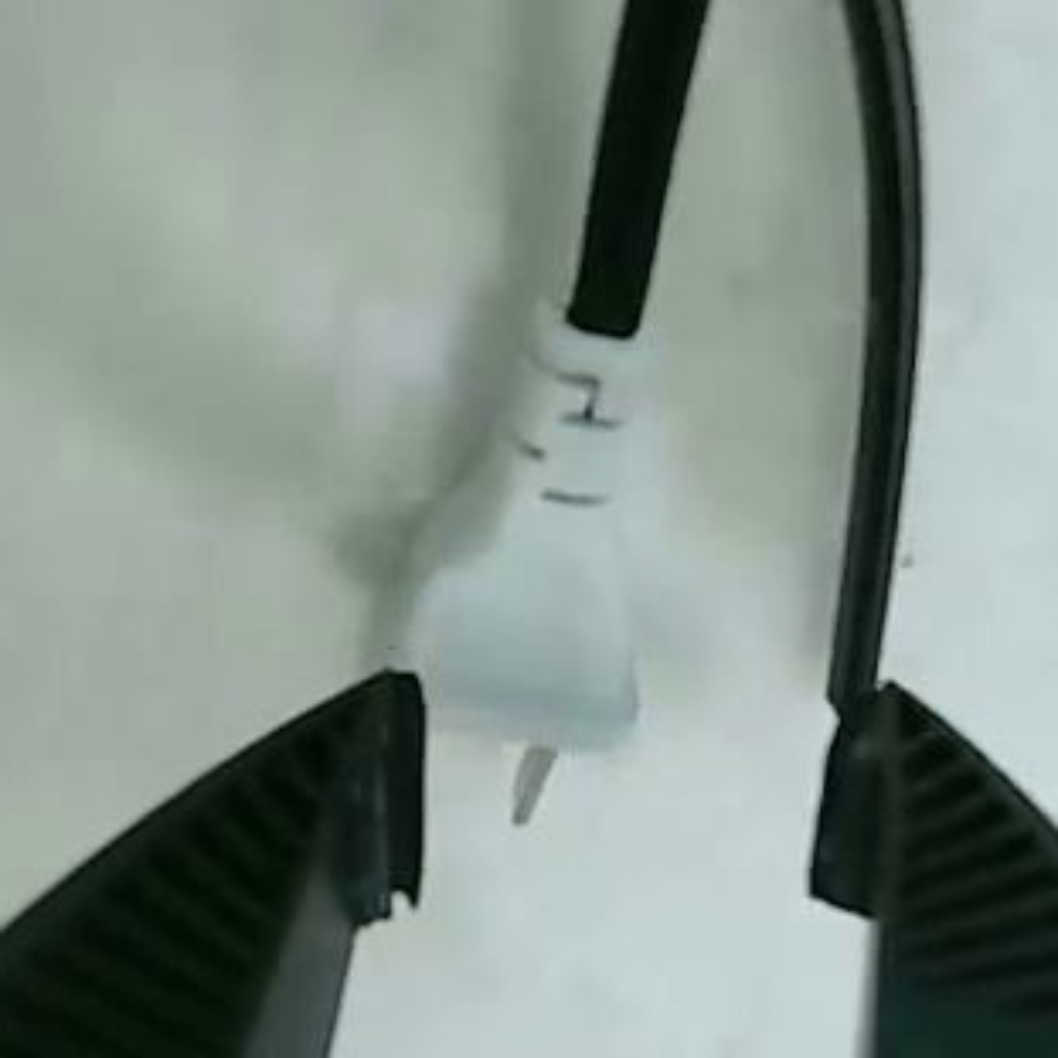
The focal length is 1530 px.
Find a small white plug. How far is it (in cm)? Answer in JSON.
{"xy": [515, 610], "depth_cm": 13.5}
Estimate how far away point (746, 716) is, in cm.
14.8
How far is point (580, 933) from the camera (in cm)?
16.9
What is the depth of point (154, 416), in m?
0.131
